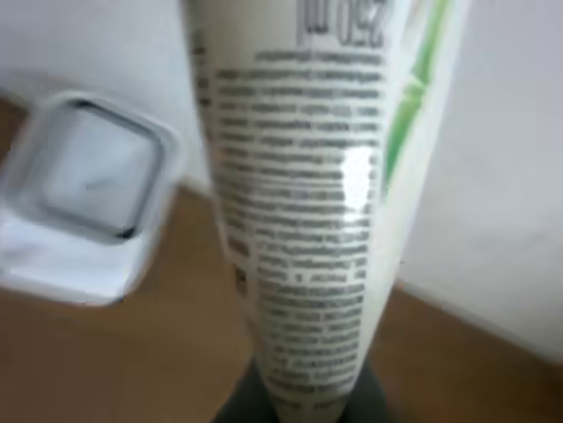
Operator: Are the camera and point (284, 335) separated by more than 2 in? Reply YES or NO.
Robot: YES
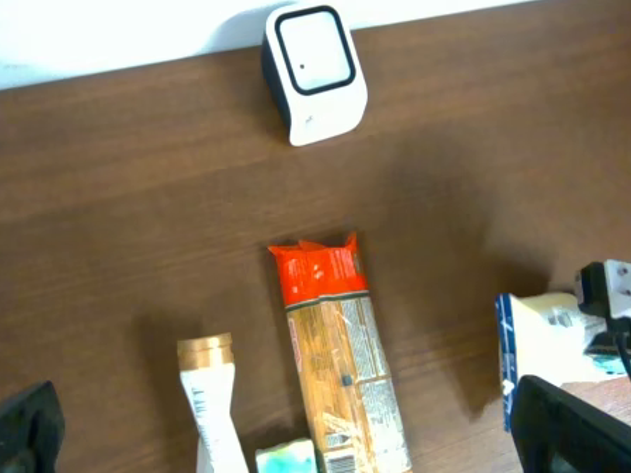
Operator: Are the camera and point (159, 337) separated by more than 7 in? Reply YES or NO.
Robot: YES
